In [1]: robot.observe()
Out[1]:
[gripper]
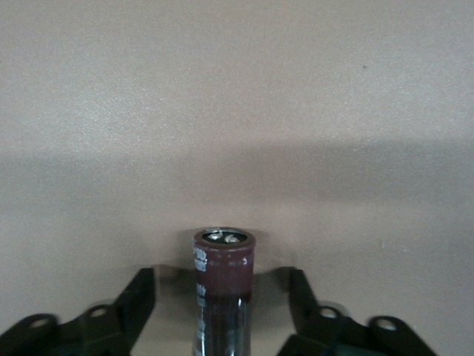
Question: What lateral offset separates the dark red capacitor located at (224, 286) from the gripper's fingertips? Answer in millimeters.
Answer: Right: 4mm

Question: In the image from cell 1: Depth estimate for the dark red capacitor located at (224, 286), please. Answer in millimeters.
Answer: Around 123mm

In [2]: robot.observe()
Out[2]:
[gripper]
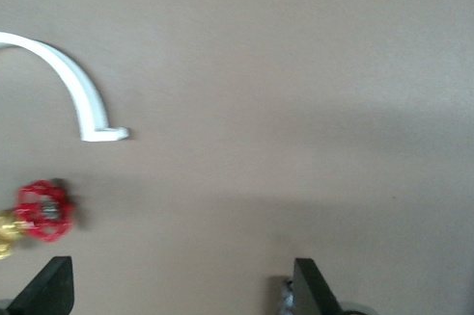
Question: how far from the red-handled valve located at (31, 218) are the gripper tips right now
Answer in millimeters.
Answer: Around 171mm

